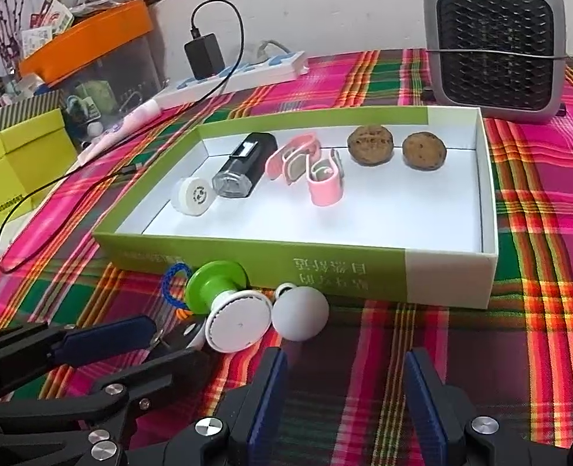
Query: More than 9.1 inches between the camera and the point at (368,60)? (yes/no)
Result: Yes.
Query: How far back from the lens is the grey heater seen at (495,49), in inches? Answer in a sentence.
Result: By my estimate, the grey heater seen at (495,49) is 8.6 inches from the camera.
Query: Distance of the white power strip seen at (240,76) from the lens, in inches? Answer in a sentence.
Result: In camera coordinates, the white power strip seen at (240,76) has a depth of 18.8 inches.
Query: The point at (148,149) — depth, in inches? Answer in a sentence.
Result: The point at (148,149) has a depth from the camera of 16.5 inches.
Query: What distance is there between the grey heater seen at (495,49) and the white power strip seen at (240,76), in inches? Answer in a sentence.
Result: Between the grey heater seen at (495,49) and the white power strip seen at (240,76), the distance is 13.9 inches.
Query: what depth is the point at (387,201) at
Answer in inches. Answer in a sentence.
Result: The distance between the camera and the point at (387,201) comes out to 8.4 inches.
